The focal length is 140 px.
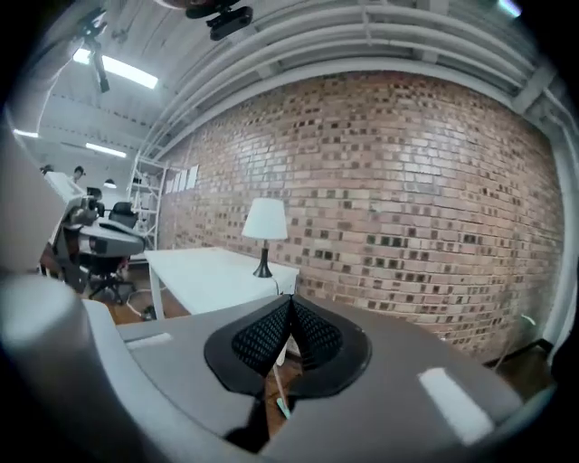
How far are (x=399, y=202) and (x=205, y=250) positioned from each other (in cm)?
134.7

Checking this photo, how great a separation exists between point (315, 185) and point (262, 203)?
15.04 inches

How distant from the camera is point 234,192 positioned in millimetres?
1097

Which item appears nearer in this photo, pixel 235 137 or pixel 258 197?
pixel 258 197

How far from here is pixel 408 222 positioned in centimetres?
59.8

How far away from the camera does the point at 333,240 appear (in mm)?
760

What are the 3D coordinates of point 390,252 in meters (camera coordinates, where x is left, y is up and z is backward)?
(-0.532, -0.135, -0.632)

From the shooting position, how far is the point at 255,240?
97.9 cm

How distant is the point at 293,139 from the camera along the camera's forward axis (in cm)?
89.4

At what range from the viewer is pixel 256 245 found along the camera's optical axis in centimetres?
97.5

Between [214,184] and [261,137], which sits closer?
[261,137]

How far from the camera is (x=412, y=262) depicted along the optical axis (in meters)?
0.578

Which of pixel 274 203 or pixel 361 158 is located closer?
pixel 274 203

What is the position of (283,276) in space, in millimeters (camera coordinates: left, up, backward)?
(39, -254, -687)

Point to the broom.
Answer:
(285,410)

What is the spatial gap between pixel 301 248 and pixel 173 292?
681mm

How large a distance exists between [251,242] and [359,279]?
29.99 inches

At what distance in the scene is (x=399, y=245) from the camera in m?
0.614
